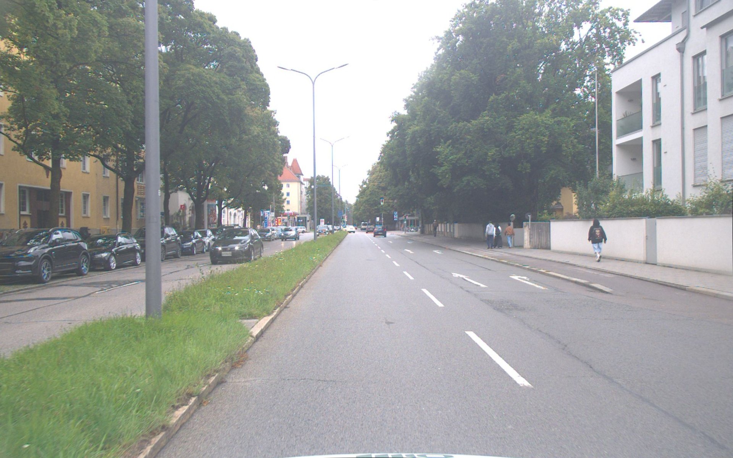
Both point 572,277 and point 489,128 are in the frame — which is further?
point 489,128

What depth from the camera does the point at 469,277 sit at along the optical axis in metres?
18.8

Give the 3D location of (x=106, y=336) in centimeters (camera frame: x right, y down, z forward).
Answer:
(-275, 109, 636)

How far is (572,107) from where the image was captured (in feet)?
156

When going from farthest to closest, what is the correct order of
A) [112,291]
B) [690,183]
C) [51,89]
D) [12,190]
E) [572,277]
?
[12,190] > [690,183] > [51,89] > [572,277] > [112,291]

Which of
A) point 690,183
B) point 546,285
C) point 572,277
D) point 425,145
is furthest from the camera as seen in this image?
point 425,145

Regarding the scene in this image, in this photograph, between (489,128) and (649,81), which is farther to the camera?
(489,128)

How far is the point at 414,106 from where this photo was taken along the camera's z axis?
170 ft

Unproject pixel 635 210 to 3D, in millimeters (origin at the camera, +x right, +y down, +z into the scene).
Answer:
(10893, -576, 25591)

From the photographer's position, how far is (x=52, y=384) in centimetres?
431

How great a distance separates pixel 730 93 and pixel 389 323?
1910 centimetres

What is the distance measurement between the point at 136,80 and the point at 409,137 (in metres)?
22.5

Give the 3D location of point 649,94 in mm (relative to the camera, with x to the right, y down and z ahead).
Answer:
(13252, -5951, 29506)

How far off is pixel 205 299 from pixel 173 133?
94.8 ft

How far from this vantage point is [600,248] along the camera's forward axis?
80.3 feet

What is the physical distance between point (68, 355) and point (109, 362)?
0.33 metres

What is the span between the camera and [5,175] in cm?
3417

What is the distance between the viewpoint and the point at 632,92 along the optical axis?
109 feet

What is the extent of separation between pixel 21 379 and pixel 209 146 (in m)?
37.4

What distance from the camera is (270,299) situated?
10.5m

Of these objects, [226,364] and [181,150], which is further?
[181,150]

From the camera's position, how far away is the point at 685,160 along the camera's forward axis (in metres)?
26.3

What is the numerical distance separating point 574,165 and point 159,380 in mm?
40412
